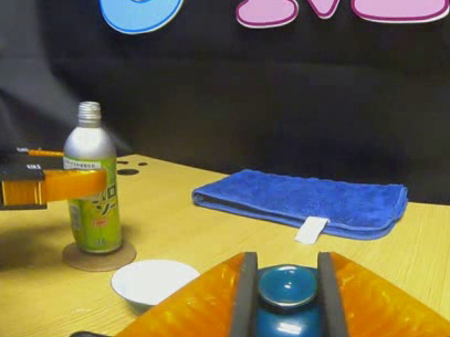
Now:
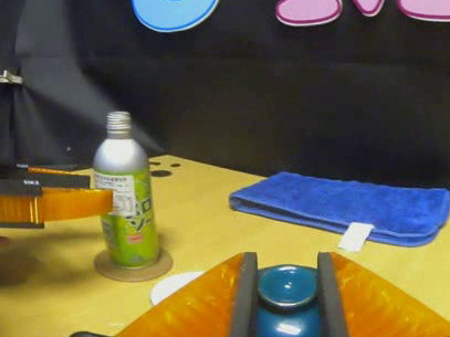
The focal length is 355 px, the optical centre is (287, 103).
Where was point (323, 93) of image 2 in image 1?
[280, 92]
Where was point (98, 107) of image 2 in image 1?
[67, 106]
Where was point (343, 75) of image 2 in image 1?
[299, 75]
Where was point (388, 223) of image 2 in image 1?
[343, 217]
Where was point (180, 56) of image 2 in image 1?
[145, 57]
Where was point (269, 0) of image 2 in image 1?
[230, 3]
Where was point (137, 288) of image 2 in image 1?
[101, 278]
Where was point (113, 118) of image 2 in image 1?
[84, 108]
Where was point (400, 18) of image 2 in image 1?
[354, 20]
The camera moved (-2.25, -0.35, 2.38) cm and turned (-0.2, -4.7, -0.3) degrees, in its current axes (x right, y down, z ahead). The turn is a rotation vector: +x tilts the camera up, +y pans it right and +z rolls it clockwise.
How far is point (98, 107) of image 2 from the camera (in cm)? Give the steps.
In image 1: (67, 106)
Lens distortion: too large to triangulate
Depth by eye: about 97.9 cm
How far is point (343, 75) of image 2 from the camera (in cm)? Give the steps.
In image 1: (299, 75)
Lens distortion: small
Without the rotation = (299, 75) rotated by (0.2, 4.7, 0.3) degrees = (328, 74)
Parallax in x = 328 - 343 = -15 px
Pixels from centre = 328 - 287 = 41 px
Depth = (focal length * move right - pixels from centre * move ahead) / parallax = (355 * (-2.25) - 41 * 2.38) / (-15) = (-798.75 - 97.58) / (-15) = -896.33 / (-15) = 59.8 cm
